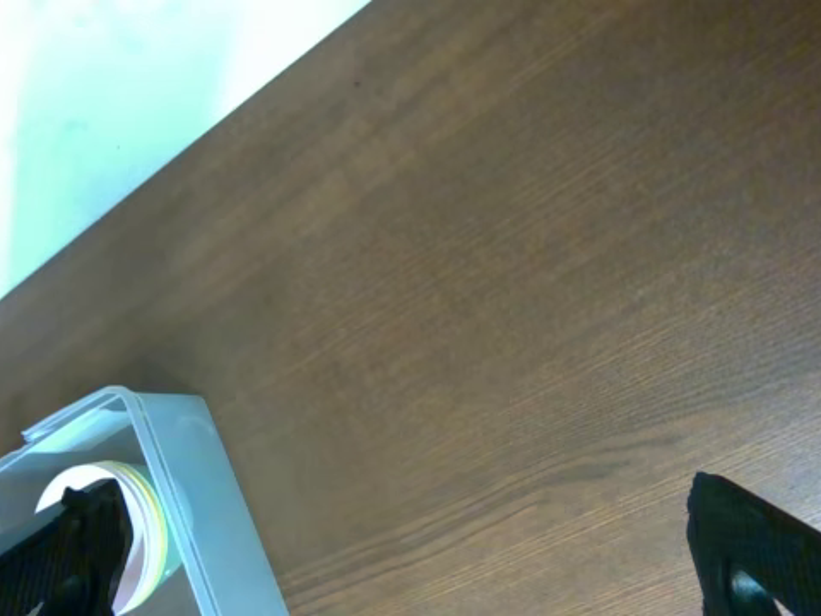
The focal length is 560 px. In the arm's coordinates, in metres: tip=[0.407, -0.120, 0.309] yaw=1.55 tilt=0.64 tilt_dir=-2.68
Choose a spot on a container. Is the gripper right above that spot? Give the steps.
Container: at (192, 471)
Where the gripper would land: (546, 410)
Gap right in the picture ≈ -0.257 m
Gap up in the picture ≈ -0.049 m
Picture right, in the arm's axes = (cos(yaw), sin(yaw)) = (cos(1.55), sin(1.55)) = (0.021, 1.000)
Picture up, in the arm's axes = (-sin(yaw), cos(yaw)) = (-1.000, 0.021)
Move = gap right × picture right + gap up × picture up = -0.257 × (0.021, 1.000) + (-0.049) × (-1.000, 0.021) = (0.044, -0.258) m
Goal = tip + move = (0.407, -0.120) + (0.044, -0.258) = (0.451, -0.378) m
Distance to move = √(0.044² + (-0.258)²) = 0.262 m
Lined up (within 0.02 m)? 0.262 ≥ 0.02, so no
